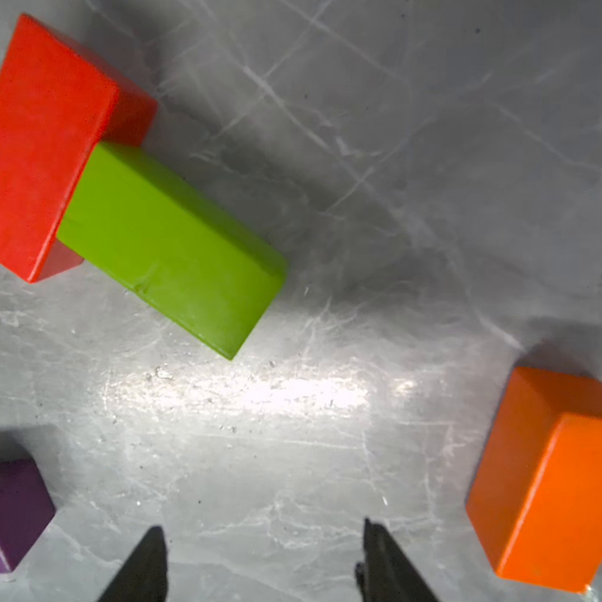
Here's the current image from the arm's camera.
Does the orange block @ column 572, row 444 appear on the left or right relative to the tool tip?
Measured against the claw, the orange block @ column 572, row 444 lies right.

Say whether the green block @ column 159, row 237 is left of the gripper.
yep

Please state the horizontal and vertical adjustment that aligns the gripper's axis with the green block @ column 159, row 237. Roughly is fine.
The sideways and vertical offset from the gripper's axis to the green block @ column 159, row 237 is 0.03 m left and 0.06 m up.

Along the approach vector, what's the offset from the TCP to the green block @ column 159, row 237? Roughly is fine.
The along-axis distance from the fingertips to the green block @ column 159, row 237 works out to 0.05 m.

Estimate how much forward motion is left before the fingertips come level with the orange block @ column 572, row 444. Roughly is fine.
For the fingertips to be even with the orange block @ column 572, row 444, the arm must advance 0.03 m.

